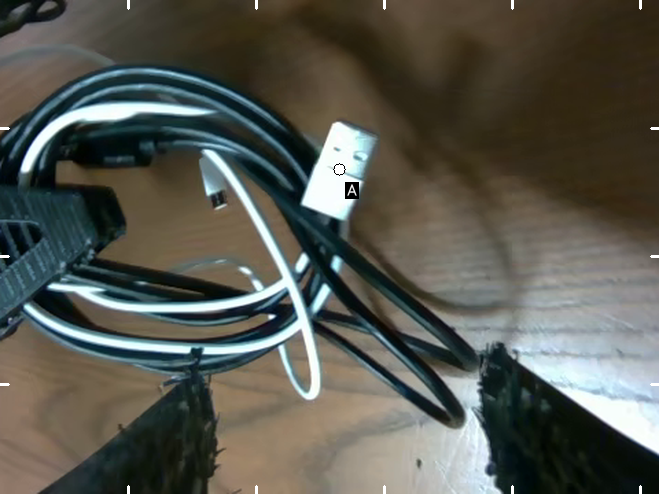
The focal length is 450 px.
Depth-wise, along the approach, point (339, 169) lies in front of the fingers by forty-eight millimetres.
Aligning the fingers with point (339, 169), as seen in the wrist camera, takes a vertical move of thirty-nine millimetres up.
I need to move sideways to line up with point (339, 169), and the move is two millimetres to the right.
